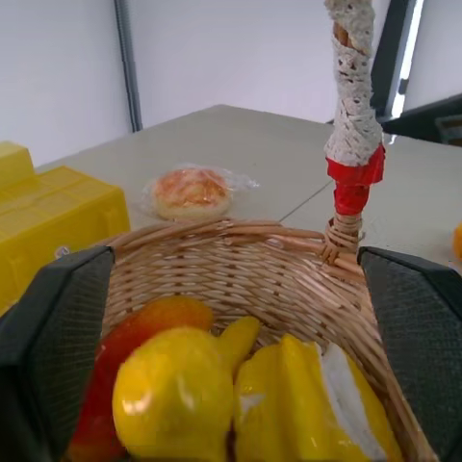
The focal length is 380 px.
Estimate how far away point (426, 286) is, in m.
0.073
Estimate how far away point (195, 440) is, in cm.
15.7
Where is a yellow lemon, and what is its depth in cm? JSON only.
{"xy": [173, 404], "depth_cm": 15.3}
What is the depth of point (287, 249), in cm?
21.8
